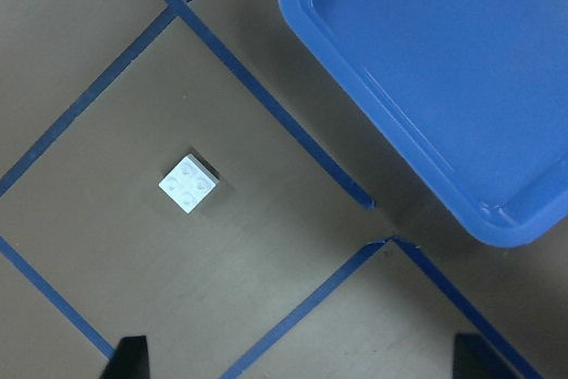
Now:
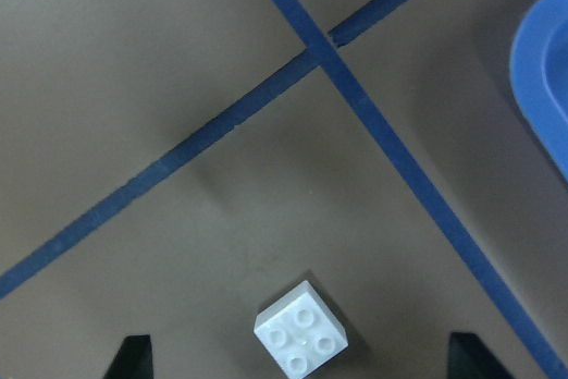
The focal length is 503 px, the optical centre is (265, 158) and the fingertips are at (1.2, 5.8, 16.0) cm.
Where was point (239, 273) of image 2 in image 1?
[149, 154]
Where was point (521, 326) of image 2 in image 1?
[325, 162]
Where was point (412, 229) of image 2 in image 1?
[251, 111]
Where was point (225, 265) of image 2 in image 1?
[139, 150]
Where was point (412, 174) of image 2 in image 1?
[245, 77]
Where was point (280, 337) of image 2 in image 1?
[175, 186]
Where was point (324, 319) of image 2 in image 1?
[199, 171]
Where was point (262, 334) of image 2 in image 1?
[164, 186]
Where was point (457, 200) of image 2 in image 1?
[275, 90]
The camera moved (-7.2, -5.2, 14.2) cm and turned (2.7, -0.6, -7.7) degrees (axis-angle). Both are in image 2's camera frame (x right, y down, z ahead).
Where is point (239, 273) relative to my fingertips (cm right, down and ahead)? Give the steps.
In image 1: (149, 154)
Lens distortion: small
Without the rotation = (149, 154) rotated by (-2.7, 0.6, 7.7) degrees = (155, 162)
Shift in y = 162 - 273 = -111 px
Pixels from centre = 162 - 158 = 4 px
Depth = (focal length * move down - pixels from centre * move ahead) / shift = (503 * (-5.2) - 4 * 14.2) / (-111) = (-2615.6 - 56.8) / (-111) = -2672.4 / (-111) = 24.1 cm
Right of the camera = (x - centre x) * depth / focal length = (239 - 265) * 24.1 / 503 = -1.2 cm
Down from the camera = (y - centre y) * depth / focal length = (273 - 158) * 24.1 / 503 = 5.5 cm
From the fingertips = (right, down, depth) - fingertips = (-1.2, 5.5, 24.1) - (1.2, 5.8, 16.0) = (-2.4, -0.3, 8.1) cm
Between the fingers? no
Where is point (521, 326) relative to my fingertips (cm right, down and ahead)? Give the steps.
In image 1: (325, 162)
Lens distortion: small
Without the rotation = (325, 162) rotated by (-2.7, 0.6, 7.7) degrees = (328, 194)
Shift in x = 328 - 521 = -193 px
Pixels from centre = 328 - 265 = 63 px
Depth = (focal length * move right - pixels from centre * move ahead) / shift = (503 * (-7.2) - 63 * 14.2) / (-193) = (-3621.6 - 894.6) / (-193) = -4516.2 / (-193) = 23.4 cm
Right of the camera = (x - centre x) * depth / focal length = (521 - 265) * 23.4 / 503 = 11.9 cm
Down from the camera = (y - centre y) * depth / focal length = (326 - 158) * 23.4 / 503 = 7.8 cm
From the fingertips = (right, down, depth) - fingertips = (11.9, 7.8, 23.4) - (1.2, 5.8, 16.0) = (10.7, 2.0, 7.4) cm
Between the fingers? no
